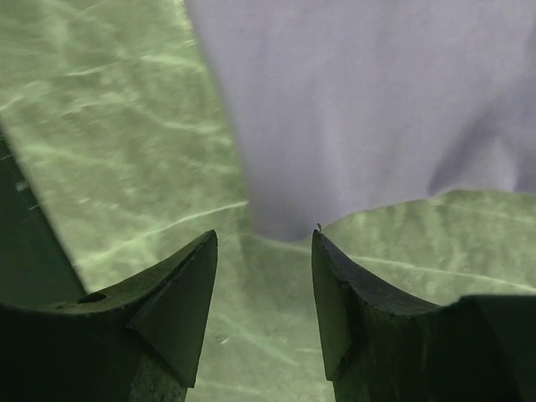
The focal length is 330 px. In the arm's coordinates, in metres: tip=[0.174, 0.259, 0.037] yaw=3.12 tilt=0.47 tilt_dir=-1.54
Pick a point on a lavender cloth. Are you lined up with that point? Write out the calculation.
Lavender cloth: pixel (365, 104)
Where the gripper would land: (266, 212)
Error right in the image ≈ 0.046 m
Error up in the image ≈ 0.057 m
Image right, in the arm's axes = (cos(yaw), sin(yaw)) = (cos(3.12), sin(3.12)) = (-1.000, 0.022)
Image up, in the arm's axes = (-sin(yaw), cos(yaw)) = (-0.022, -1.000)
Move = error right × image right + error up × image up = 0.046 × (-1.000, 0.022) + 0.057 × (-0.022, -1.000) = (-0.047, -0.056) m
Target = tip + move = (0.174, 0.259) + (-0.047, -0.056) = (0.127, 0.203) m
Length of the move = √((-0.047)² + (-0.056)²) = 0.073 m
Lined up (within 0.02 m)? 0.073 ≥ 0.02, so no
